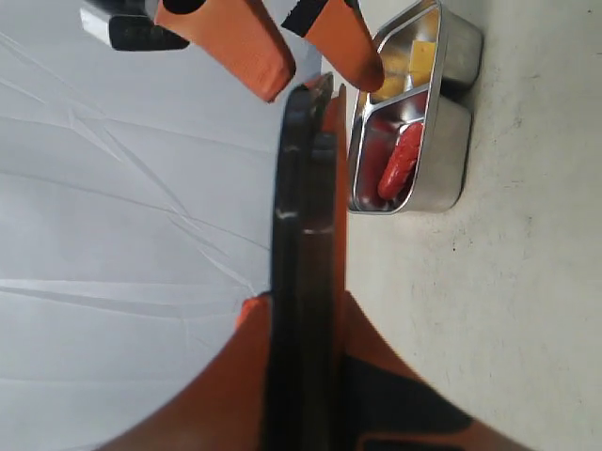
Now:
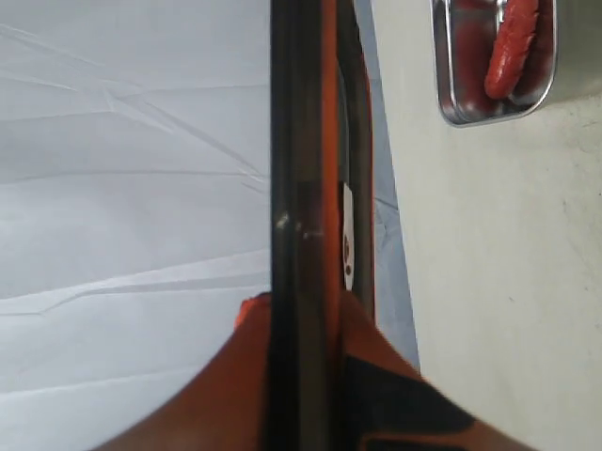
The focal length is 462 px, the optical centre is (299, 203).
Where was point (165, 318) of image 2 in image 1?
[62, 327]
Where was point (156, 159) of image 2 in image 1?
[98, 179]
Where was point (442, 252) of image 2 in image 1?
hidden
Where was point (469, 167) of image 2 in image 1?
[359, 248]
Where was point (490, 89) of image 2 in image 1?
[381, 191]
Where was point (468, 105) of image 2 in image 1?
[364, 199]
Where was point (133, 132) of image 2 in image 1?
[83, 151]
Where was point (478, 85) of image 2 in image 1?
[374, 185]
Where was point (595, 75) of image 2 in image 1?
[441, 198]
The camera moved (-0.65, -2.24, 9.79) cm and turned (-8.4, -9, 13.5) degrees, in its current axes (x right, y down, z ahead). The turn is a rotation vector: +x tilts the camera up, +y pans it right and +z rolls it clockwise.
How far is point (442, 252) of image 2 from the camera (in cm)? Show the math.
Same point in image 1: hidden, so can't triangulate
Depth ≈ 57.6 cm
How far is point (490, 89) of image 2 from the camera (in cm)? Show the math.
Same point in image 1: (381, 191)
Lens distortion: small
With the camera's turn undone = (381, 191) rotated by (8.4, 9, -13.5) degrees = (447, 92)
Disparity in x = 447 - 490 = -43 px
Pixels from centre = 447 - 299 = 148 px
Depth = (focal length × move right - pixels from centre × move ahead) / disparity = (462 × (-0.65) - 148 × 9.79) / (-43) = (-300.3 - 1448.92) / (-43) = -1749.22 / (-43) = 40.7 cm
